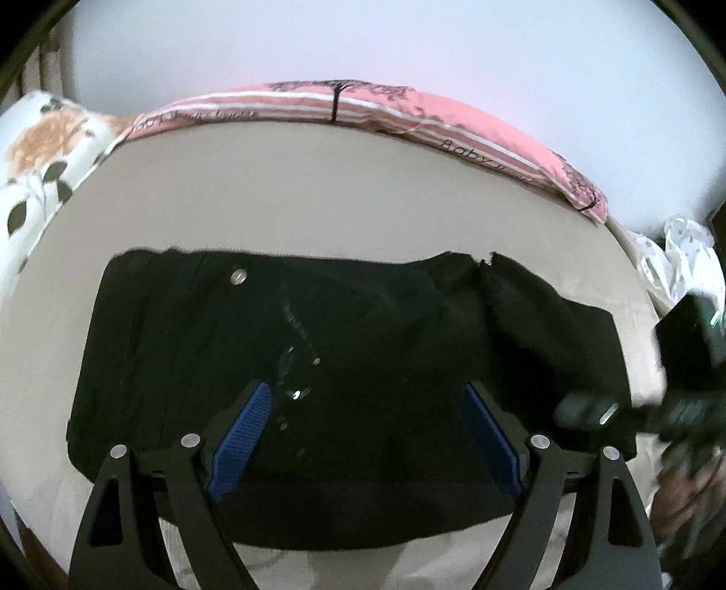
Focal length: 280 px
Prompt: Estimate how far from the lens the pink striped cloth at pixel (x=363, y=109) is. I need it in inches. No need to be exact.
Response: 14 inches.

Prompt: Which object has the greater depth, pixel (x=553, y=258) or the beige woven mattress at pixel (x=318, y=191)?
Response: Pixel (x=553, y=258).

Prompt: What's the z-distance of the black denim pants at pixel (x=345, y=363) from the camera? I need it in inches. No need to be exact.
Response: 7 inches.

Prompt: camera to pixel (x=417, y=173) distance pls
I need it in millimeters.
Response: 352 millimeters.

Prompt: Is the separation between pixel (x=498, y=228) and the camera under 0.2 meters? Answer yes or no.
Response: No.

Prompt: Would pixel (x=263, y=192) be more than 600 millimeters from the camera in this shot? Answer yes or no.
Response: No.

